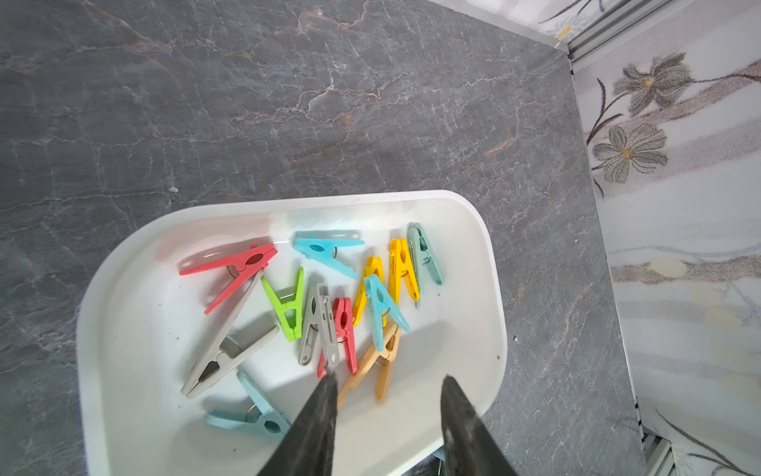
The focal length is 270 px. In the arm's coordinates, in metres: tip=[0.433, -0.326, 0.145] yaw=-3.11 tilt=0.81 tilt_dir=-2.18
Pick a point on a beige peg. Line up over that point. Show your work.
Beige peg: pixel (384, 354)
Spot straight below the gripper: (386, 385)
Error right in the image ≈ 0.065 m
Error up in the image ≈ -0.022 m (as if seen from straight overhead; perspective puts the point's pixel above the landing spot)
Image right, in the arm's axes = (cos(yaw), sin(yaw)) = (cos(-3.11), sin(-3.11)) = (-1.000, -0.032)
Image up, in the arm's axes = (-sin(yaw), cos(yaw)) = (0.032, -1.000)
Move = error right × image right + error up × image up = 0.065 × (-1.000, -0.032) + (-0.022) × (0.032, -1.000) = (-0.066, 0.020) m
New position = tip + move = (0.433, -0.326) + (-0.066, 0.020) = (0.367, -0.306) m
Distance to move = √((-0.066)² + 0.020²) = 0.069 m
Lined up to begin with (within 0.02 m)? 0.069 ≥ 0.02, so no
